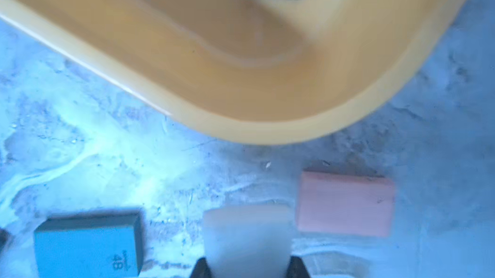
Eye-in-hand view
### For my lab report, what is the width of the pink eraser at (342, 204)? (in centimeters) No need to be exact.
approx. 3 centimeters

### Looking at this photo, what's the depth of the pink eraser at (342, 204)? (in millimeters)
approx. 147 millimeters

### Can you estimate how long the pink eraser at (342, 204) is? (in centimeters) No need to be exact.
approx. 4 centimeters

